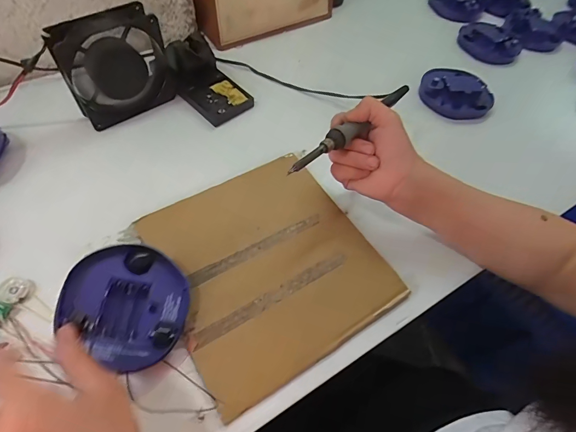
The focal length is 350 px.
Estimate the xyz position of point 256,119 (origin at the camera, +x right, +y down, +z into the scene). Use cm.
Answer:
(-4.5, -13.8, 50.0)

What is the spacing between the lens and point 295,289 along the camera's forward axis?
1.197 ft

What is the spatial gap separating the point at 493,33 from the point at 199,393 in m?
0.774

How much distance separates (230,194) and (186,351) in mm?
173

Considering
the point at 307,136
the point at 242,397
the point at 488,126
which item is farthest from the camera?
the point at 488,126

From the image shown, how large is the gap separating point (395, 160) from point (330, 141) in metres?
0.070

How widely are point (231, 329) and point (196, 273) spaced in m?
0.070

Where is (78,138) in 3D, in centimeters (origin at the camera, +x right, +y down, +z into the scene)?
(-26.6, -9.8, 44.6)

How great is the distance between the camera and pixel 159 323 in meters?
0.320

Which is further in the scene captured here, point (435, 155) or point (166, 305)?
point (435, 155)

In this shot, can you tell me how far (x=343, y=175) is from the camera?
0.377m

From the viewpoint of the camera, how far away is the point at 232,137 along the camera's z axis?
0.482 meters

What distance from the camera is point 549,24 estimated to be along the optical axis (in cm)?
71.3

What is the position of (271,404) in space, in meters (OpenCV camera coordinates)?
(-0.014, 0.167, 0.311)

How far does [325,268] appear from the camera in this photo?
0.381 metres

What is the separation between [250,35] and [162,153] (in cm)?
29.3

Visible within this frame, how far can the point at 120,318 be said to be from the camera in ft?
1.045

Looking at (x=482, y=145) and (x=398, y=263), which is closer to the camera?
(x=398, y=263)

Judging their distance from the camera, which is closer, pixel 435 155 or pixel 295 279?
pixel 295 279

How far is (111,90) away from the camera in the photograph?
0.438 meters

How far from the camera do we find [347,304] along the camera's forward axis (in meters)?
0.361

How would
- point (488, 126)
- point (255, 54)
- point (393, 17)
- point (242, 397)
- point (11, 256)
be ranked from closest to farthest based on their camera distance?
1. point (242, 397)
2. point (11, 256)
3. point (488, 126)
4. point (255, 54)
5. point (393, 17)

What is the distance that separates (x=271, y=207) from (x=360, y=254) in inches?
4.48
